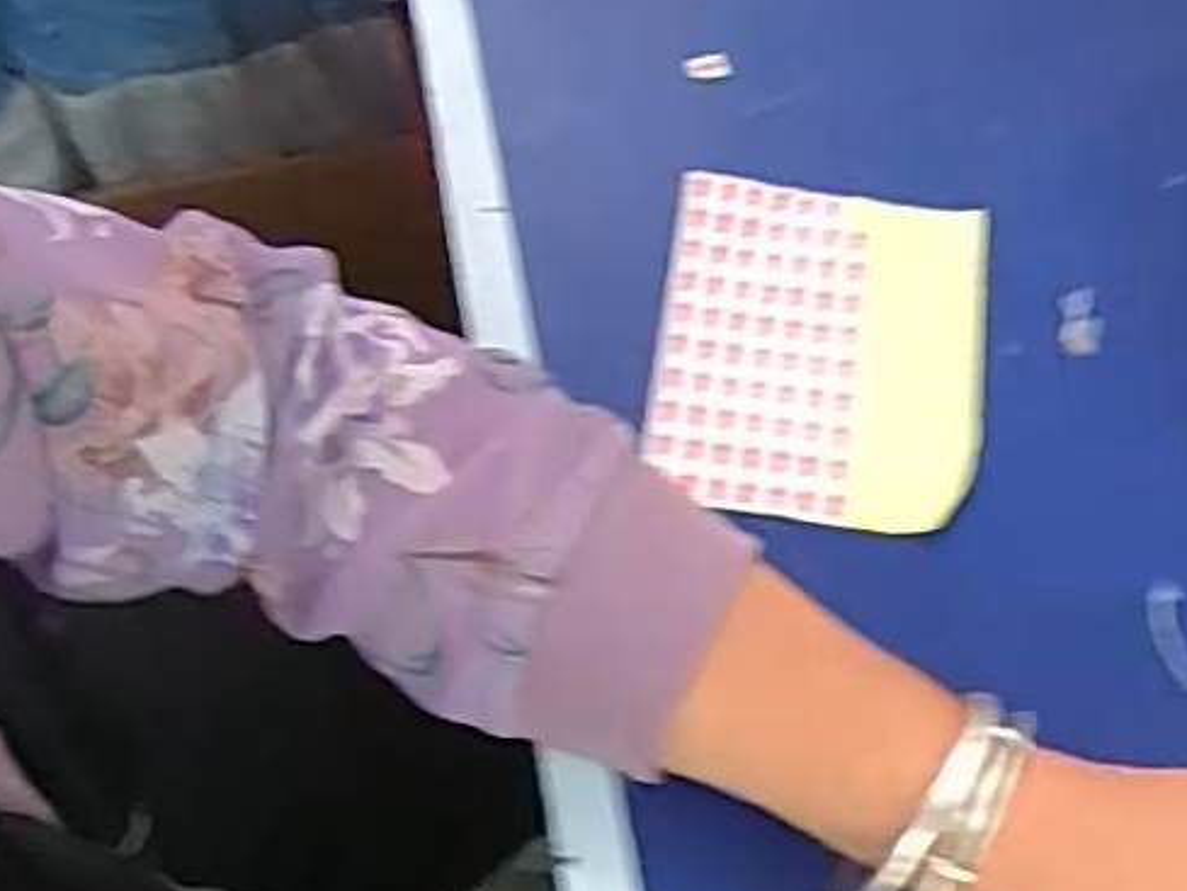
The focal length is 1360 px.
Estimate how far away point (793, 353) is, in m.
0.432
